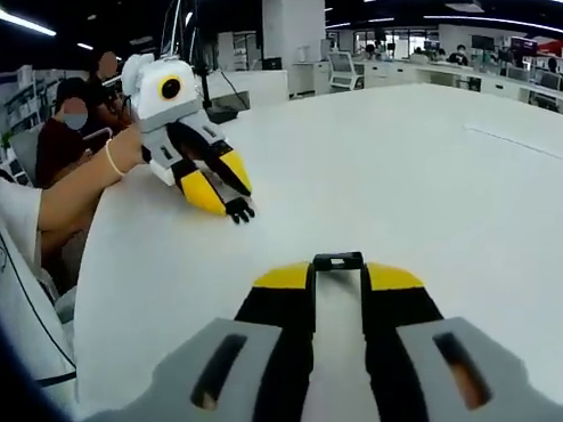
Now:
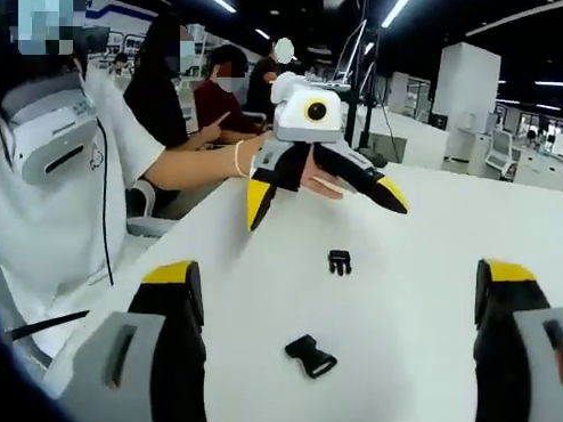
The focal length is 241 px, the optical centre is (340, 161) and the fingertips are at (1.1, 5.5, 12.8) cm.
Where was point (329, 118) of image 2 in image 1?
[185, 89]
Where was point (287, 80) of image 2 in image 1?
[135, 63]
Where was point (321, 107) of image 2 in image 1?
[174, 82]
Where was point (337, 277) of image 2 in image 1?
[244, 224]
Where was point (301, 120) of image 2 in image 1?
[158, 103]
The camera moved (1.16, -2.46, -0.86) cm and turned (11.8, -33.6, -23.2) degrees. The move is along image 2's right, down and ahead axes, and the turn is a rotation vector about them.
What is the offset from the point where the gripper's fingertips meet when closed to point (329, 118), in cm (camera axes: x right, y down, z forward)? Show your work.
In image 1: (185, 89)
Lens distortion: too large to triangulate
Depth by eye ≈ 28.1 cm
Right of the camera = (x - centre x) * depth / focal length = (329 - 340) * 28.1 / 241 = -1.3 cm
Down from the camera = (y - centre y) * depth / focal length = (118 - 161) * 28.1 / 241 = -5.0 cm
From the fingertips = (right, down, depth) - fingertips = (-1.3, -5.0, 28.1) - (1.1, 5.5, 12.8) = (-2.4, -10.5, 15.3) cm
Between the fingers? no
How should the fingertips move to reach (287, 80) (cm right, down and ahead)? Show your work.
In image 1: (135, 63)
Lens distortion: too large to triangulate
Depth by eye ≈ 27.8 cm
Right of the camera ≈ -6.4 cm
Down from the camera ≈ -9.9 cm
From the fingertips = (right, down, depth) - fingertips = (-6.4, -9.9, 27.8) - (1.1, 5.5, 12.8) = (-7.5, -15.4, 15.0) cm
Between the fingers? no
